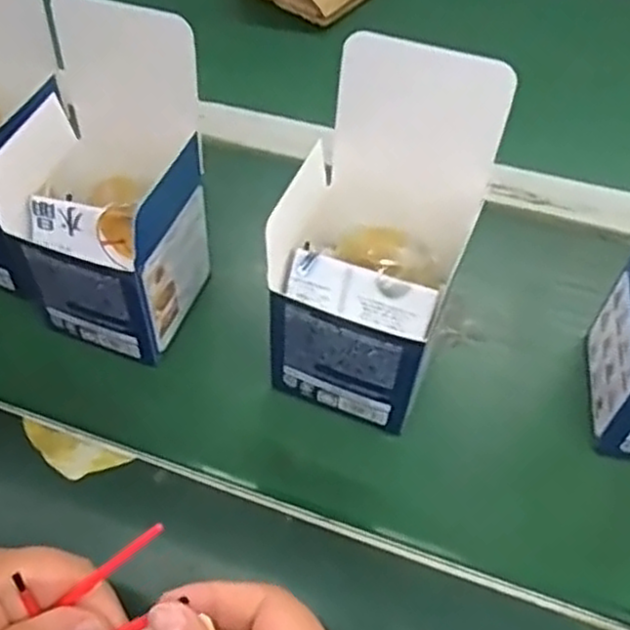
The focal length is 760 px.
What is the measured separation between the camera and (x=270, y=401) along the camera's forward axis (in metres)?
0.46

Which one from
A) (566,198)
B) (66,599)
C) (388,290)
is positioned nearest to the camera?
(66,599)

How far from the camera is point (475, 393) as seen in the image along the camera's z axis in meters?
0.46

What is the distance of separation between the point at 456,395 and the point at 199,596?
0.21 metres

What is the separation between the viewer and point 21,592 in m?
0.30

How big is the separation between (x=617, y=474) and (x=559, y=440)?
3.4 cm

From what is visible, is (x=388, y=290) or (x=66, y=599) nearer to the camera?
(x=66, y=599)

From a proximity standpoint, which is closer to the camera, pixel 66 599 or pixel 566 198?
pixel 66 599

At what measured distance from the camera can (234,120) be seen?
0.60 metres

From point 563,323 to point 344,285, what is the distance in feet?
0.56

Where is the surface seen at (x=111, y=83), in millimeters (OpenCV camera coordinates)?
(-111, -126, 402)

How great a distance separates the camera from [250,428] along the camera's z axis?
46.6 centimetres

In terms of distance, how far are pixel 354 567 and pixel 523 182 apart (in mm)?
297

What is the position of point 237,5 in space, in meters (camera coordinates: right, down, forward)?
(-0.073, -0.288, 0.701)

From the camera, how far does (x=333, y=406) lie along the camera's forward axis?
436mm

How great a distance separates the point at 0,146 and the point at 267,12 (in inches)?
15.01

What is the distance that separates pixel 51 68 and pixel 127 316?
0.15 metres

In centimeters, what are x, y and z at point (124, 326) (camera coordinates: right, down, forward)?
(-11.1, 0.7, 42.8)

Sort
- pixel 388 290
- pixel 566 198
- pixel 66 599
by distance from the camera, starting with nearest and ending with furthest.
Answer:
pixel 66 599, pixel 388 290, pixel 566 198

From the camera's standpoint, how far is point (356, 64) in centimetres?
36.6

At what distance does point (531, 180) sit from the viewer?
0.54 meters

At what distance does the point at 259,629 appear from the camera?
292 mm
